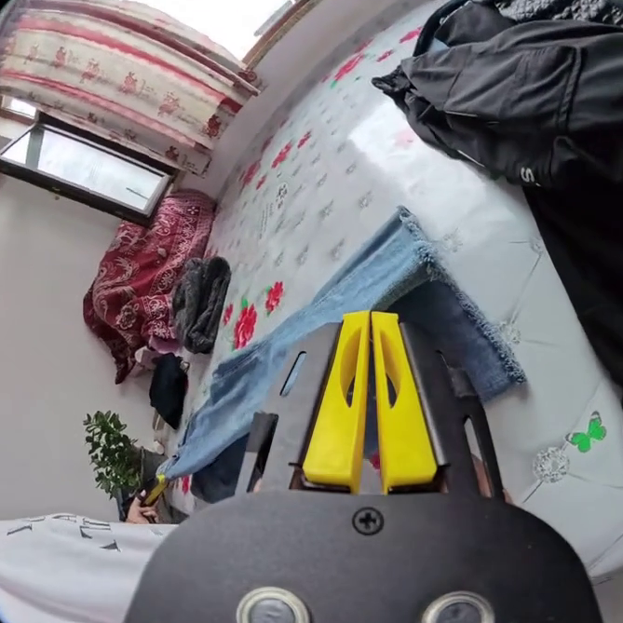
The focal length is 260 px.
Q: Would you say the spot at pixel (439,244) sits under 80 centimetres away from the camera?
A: yes
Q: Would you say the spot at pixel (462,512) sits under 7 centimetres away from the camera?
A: yes
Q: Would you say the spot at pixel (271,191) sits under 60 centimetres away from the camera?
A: no
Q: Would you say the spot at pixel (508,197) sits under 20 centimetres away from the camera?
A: no
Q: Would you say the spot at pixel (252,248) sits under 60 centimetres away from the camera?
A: no
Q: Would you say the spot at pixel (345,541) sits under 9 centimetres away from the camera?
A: yes
